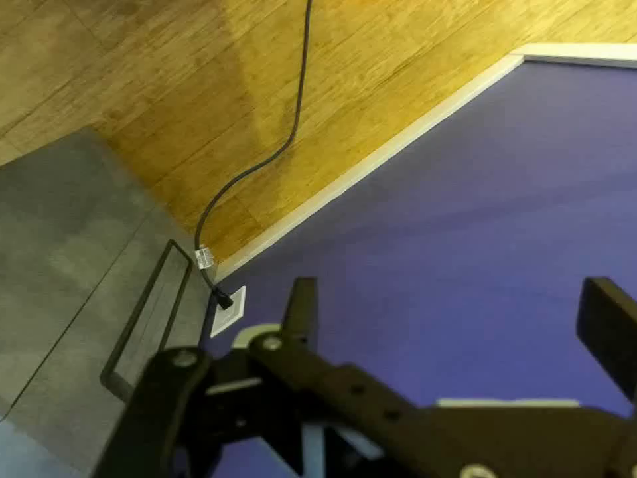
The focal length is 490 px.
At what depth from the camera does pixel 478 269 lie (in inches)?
23.19

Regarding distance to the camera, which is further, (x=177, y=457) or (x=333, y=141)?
(x=333, y=141)

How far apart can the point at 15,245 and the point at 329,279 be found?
44.8 cm

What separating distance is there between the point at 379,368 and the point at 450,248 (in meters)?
0.205

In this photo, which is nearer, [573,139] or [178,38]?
[573,139]

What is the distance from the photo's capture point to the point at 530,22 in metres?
1.086

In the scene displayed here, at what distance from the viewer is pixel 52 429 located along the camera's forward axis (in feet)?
1.823

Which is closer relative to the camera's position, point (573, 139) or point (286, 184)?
point (573, 139)

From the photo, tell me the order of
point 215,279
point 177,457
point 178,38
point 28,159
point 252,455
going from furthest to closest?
point 215,279
point 178,38
point 28,159
point 252,455
point 177,457

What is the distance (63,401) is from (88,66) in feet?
2.463

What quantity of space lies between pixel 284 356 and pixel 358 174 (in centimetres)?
105.4

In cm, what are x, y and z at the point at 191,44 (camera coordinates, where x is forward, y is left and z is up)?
(105.8, 26.6, 41.2)

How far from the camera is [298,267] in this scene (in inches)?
37.71

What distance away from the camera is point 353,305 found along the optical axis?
71.3 centimetres

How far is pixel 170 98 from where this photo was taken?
1103 millimetres

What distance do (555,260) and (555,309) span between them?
74 millimetres

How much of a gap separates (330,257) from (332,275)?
0.234ft

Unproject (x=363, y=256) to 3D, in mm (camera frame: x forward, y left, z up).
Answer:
(816, -76, -30)

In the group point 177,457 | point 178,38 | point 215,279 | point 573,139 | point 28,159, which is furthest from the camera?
point 215,279

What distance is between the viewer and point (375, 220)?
90.4cm

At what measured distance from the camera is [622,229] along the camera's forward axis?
0.485 m

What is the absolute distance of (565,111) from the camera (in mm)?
775

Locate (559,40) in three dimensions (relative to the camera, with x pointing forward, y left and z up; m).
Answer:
(1.110, -0.570, 0.469)
